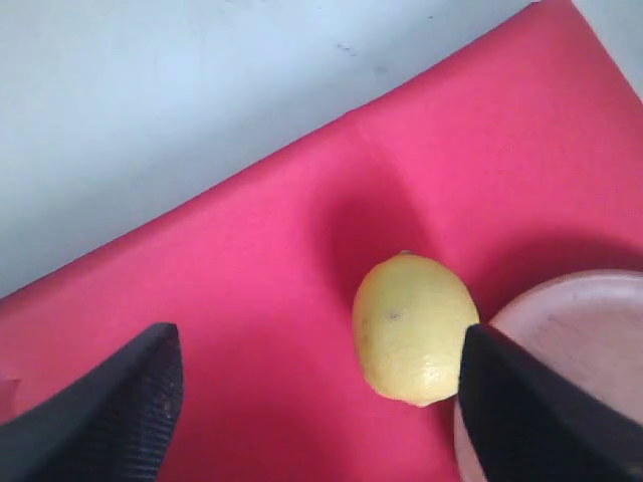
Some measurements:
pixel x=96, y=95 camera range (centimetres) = 30
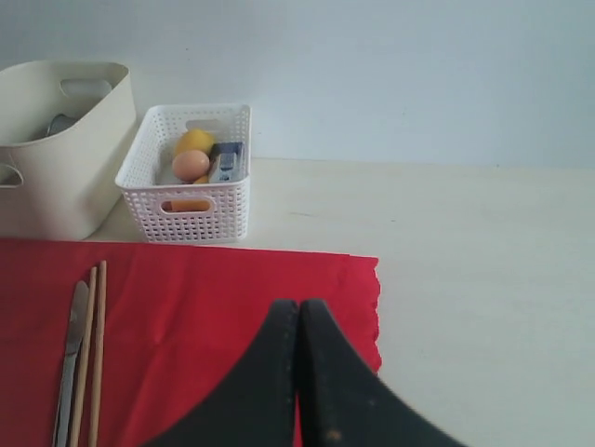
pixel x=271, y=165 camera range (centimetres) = 70
